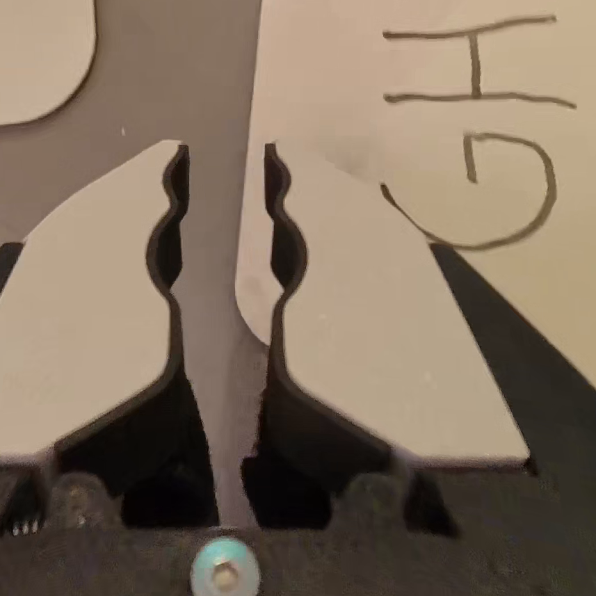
between point x=53, y=10 and point x=351, y=190 which is further from camera
point x=53, y=10
between point x=207, y=473 and point x=2, y=356 which is further from camera
point x=207, y=473
between point x=7, y=28 and point x=328, y=292 which is further from camera
point x=7, y=28
Can you tell how far point x=216, y=72 is from the camera? (Unit: metres) Just the number.
0.180
Estimate the distance that separates point x=216, y=72 and point x=328, y=292. (Unit: metres) Just the number.
0.126
